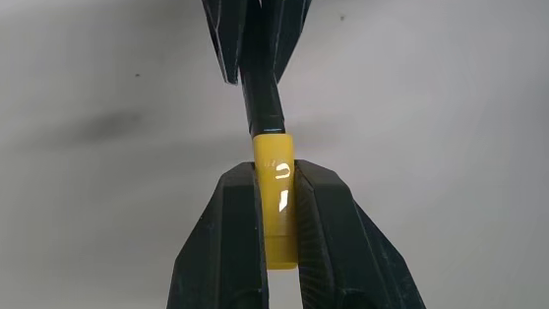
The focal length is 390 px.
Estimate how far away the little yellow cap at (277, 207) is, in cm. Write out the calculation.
Physical size ≈ 3.1 cm
Edge pixels: (272, 134), (282, 269)
Size in the image = √((282 − 272)² + (269 − 134)²) = 135 px
Distance = focal length × physical size ÷ size in the image = 390 × 3.1 ÷ 135 = 9.0 cm
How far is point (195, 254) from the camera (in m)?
0.068
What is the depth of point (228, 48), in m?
0.105
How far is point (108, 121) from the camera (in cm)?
20.5
